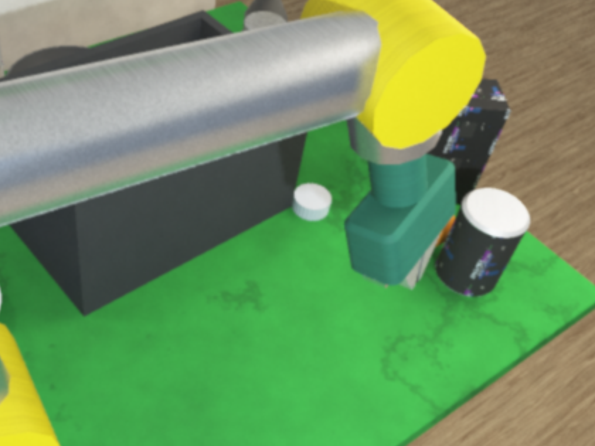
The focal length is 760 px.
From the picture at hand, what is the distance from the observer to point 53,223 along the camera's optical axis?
0.74m

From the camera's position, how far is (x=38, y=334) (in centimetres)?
77.0

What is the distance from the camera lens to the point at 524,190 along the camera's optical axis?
2385mm

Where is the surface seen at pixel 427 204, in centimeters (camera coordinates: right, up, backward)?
(10.2, 1.4, -61.1)

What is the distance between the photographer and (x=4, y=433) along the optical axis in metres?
0.44

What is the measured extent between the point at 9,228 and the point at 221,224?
24.6 cm

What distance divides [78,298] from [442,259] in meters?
0.41

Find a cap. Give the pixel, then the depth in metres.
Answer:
(310, 201), 0.945 metres

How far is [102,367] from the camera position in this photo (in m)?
0.76

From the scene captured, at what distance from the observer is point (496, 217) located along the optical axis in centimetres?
83.9

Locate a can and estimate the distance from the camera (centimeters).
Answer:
[480, 241], 83.7 centimeters

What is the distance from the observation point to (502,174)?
242.1 cm

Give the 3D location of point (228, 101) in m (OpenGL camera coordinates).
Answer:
(-0.037, 0.066, -0.414)

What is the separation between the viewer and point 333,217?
37.77 inches
